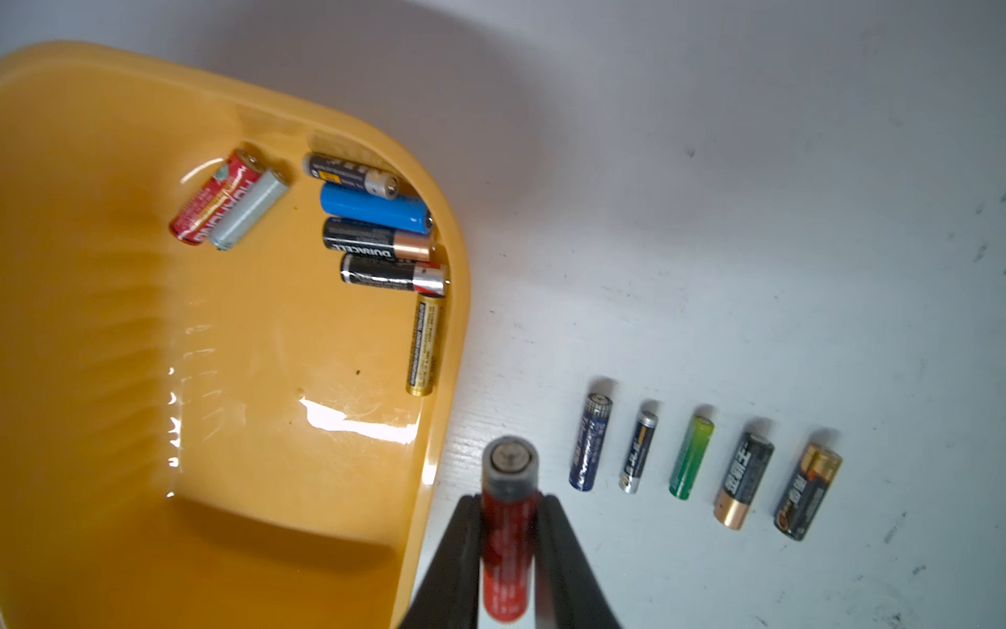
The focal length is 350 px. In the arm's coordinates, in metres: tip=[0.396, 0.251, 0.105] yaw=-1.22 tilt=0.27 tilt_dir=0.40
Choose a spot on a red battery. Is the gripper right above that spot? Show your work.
Red battery: pixel (510, 472)
Going straight down, the gripper lands at: (503, 513)
Gap right in the picture ≈ 0.001 m
Gap up in the picture ≈ 0.019 m
Picture right, in the arm's axes = (cos(yaw), sin(yaw)) = (cos(-1.22), sin(-1.22)) = (0.344, -0.939)
Picture up, in the arm's axes = (-sin(yaw), cos(yaw)) = (0.939, 0.344)
Move = gap right * picture right + gap up * picture up = 0.001 * (0.344, -0.939) + 0.019 * (0.939, 0.344) = (0.018, 0.006) m
Target = tip + move = (0.396, 0.251) + (0.018, 0.006) = (0.414, 0.257) m
Distance to move = sqrt(0.018^2 + 0.006^2) = 0.019 m
Lined up (within 0.02 m)? 0.019 < 0.02, so yes
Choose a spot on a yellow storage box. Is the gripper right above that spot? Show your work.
Yellow storage box: pixel (136, 380)
Going straight down, the gripper lands at: (503, 513)
Gap right in the picture ≈ -0.179 m
Gap up in the picture ≈ 0.003 m
Picture right, in the arm's axes = (cos(yaw), sin(yaw)) = (cos(-1.22), sin(-1.22)) = (0.344, -0.939)
Picture up, in the arm's axes = (-sin(yaw), cos(yaw)) = (0.939, 0.344)
Move = gap right * picture right + gap up * picture up = -0.179 * (0.344, -0.939) + 0.003 * (0.939, 0.344) = (-0.059, 0.169) m
Target = tip + move = (0.396, 0.251) + (-0.059, 0.169) = (0.337, 0.420) m
Distance to move = sqrt((-0.059)^2 + 0.169^2) = 0.179 m
Lined up (within 0.02 m)? 0.179 >= 0.02, so no
